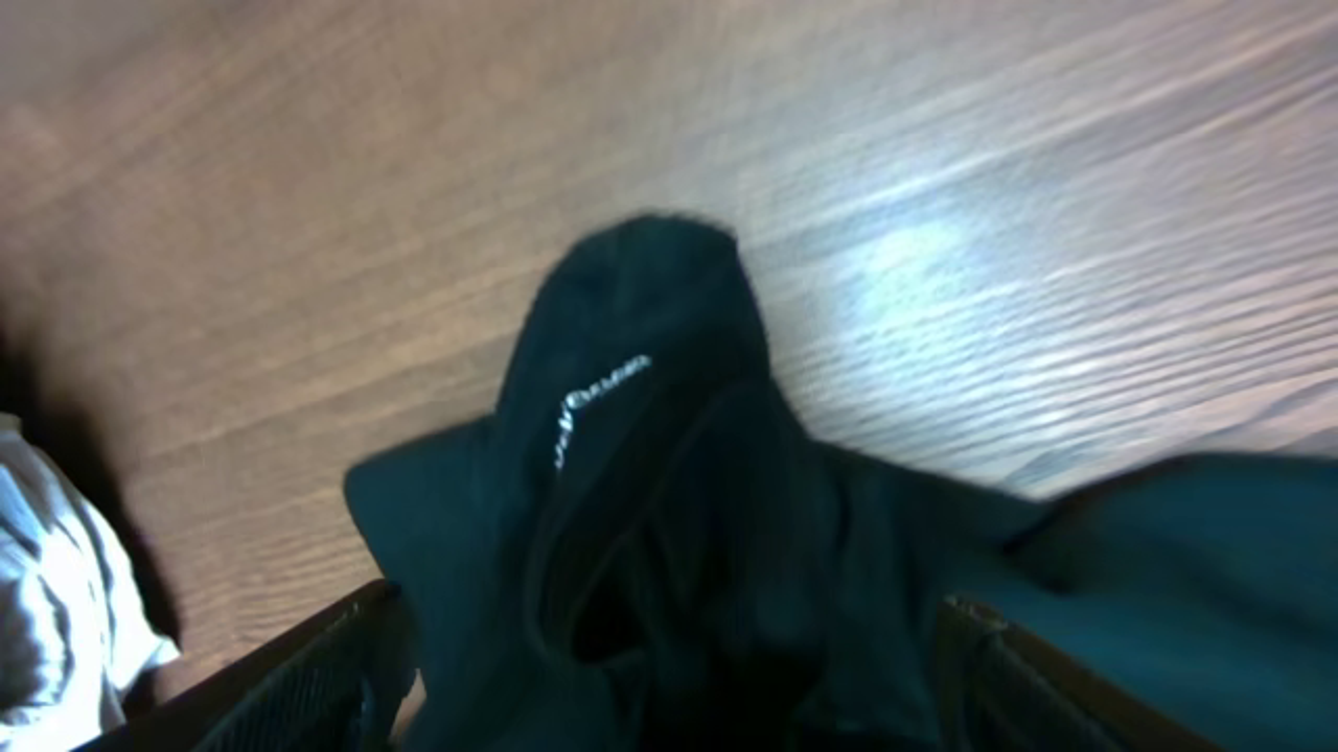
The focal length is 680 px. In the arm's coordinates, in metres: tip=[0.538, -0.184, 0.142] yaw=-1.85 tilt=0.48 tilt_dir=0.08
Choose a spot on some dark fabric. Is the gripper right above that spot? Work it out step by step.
Dark fabric: pixel (764, 633)
Spot straight below the gripper: (736, 485)
Gap right in the picture ≈ 0.009 m
Gap up in the picture ≈ -0.047 m
Picture right, in the arm's axes = (cos(yaw), sin(yaw)) = (cos(-1.85), sin(-1.85)) = (-0.276, -0.961)
Picture up, in the arm's axes = (-sin(yaw), cos(yaw)) = (0.961, -0.276)
Move = gap right × picture right + gap up × picture up = 0.009 × (-0.276, -0.961) + (-0.047) × (0.961, -0.276) = (-0.048, 0.004) m
Goal = tip + move = (0.538, -0.184) + (-0.048, 0.004) = (0.490, -0.180) m
Distance to move = √((-0.048)² + 0.004²) = 0.048 m
Lined up (within 0.02 m)? 0.048 ≥ 0.02, so no
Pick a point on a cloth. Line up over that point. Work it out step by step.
Cloth: pixel (80, 644)
Spot straight below the gripper: (736, 485)
Gap right in the picture ≈ -0.256 m
Gap up in the picture ≈ -0.075 m
Picture right, in the arm's axes = (cos(yaw), sin(yaw)) = (cos(-1.85), sin(-1.85)) = (-0.276, -0.961)
Picture up, in the arm's axes = (-sin(yaw), cos(yaw)) = (0.961, -0.276)
Move = gap right × picture right + gap up × picture up = -0.256 × (-0.276, -0.961) + (-0.075) × (0.961, -0.276) = (-0.001, 0.267) m
Goal = tip + move = (0.538, -0.184) + (-0.001, 0.267) = (0.537, 0.083) m
Distance to move = √((-0.001)² + 0.267²) = 0.267 m
Lined up before the move (within 0.02 m)? 0.267 ≥ 0.02, so no
